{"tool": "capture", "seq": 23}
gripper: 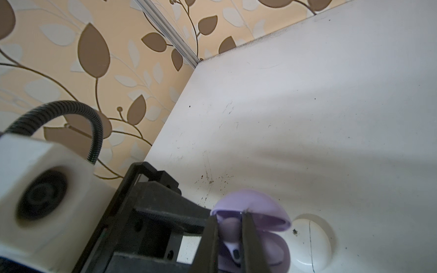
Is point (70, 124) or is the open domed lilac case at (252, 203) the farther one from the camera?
point (70, 124)
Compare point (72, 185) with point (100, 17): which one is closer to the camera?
point (72, 185)
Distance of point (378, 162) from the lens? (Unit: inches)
~7.5 inches
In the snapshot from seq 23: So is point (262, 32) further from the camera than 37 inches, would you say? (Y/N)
N
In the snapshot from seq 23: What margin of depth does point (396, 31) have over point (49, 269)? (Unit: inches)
~6.1 inches
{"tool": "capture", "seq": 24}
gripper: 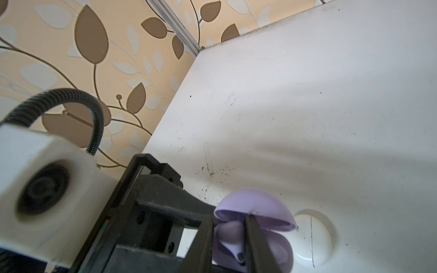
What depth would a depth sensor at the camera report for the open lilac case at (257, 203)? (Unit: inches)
~3.6 inches
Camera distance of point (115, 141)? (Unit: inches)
~23.5 inches
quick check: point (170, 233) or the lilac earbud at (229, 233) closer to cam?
the lilac earbud at (229, 233)
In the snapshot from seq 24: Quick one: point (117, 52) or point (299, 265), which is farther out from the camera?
point (117, 52)
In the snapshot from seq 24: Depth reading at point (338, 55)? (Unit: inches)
~11.4 inches
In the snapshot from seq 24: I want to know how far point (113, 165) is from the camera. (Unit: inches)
~23.6 inches
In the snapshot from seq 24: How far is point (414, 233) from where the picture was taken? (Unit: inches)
~5.9 inches
